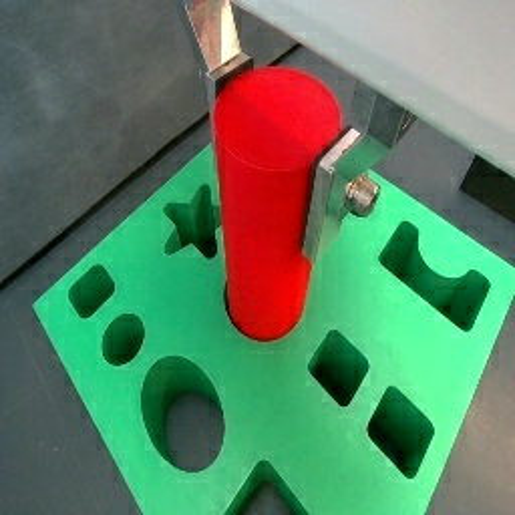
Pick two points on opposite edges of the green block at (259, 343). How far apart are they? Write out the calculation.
Real span ≈ 27.3 cm
Edges: (38, 310), (479, 376)
Span in pixels = √((479 - 38)² + (376 - 310)²) = 446 px
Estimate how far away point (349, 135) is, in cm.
11.4
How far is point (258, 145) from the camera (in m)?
0.117
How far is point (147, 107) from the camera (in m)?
0.341
